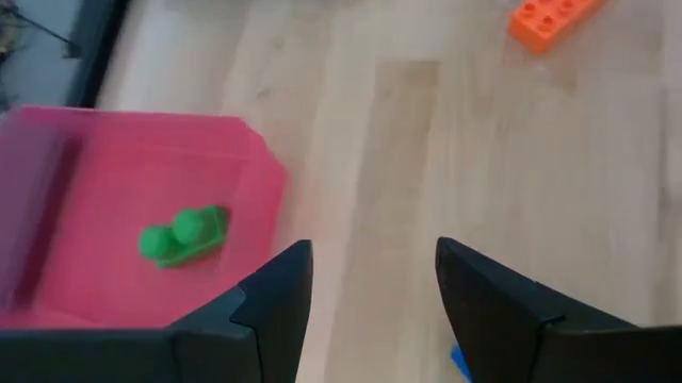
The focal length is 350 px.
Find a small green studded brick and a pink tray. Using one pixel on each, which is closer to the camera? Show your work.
Small green studded brick: pixel (183, 240), depth: about 26.1 cm
Pink tray: pixel (164, 163), depth: about 32.3 cm
Comparison: 26.1 < 32.3
Closer to the camera: small green studded brick
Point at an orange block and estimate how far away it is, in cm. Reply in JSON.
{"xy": [546, 19], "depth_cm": 22.9}
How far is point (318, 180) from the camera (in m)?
0.274
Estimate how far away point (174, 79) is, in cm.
34.3
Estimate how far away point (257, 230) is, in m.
0.245
